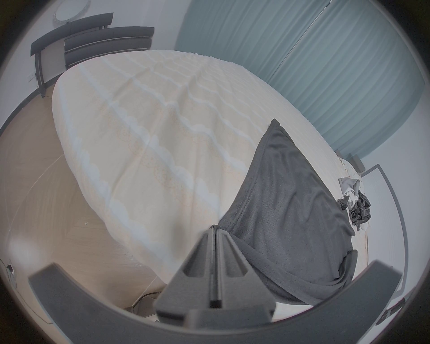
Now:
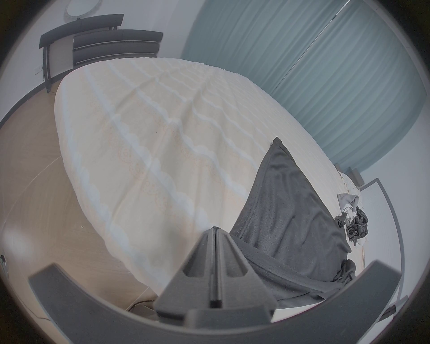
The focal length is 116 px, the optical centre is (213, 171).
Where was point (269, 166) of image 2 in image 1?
[267, 145]
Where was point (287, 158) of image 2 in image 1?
[286, 139]
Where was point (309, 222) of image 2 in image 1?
[311, 201]
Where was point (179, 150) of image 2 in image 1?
[177, 128]
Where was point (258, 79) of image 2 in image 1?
[254, 68]
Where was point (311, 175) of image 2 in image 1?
[311, 157]
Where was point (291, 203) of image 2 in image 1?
[292, 180]
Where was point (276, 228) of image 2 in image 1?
[278, 203]
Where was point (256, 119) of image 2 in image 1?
[253, 103]
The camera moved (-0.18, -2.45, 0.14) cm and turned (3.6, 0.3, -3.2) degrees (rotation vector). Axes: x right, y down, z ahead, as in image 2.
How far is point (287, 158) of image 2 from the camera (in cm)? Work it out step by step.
In image 1: (286, 139)
Lens distortion: too large to triangulate
Depth ≈ 29.3 cm
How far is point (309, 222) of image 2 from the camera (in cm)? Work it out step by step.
In image 1: (311, 201)
Lens distortion: too large to triangulate
Depth ≈ 19.8 cm
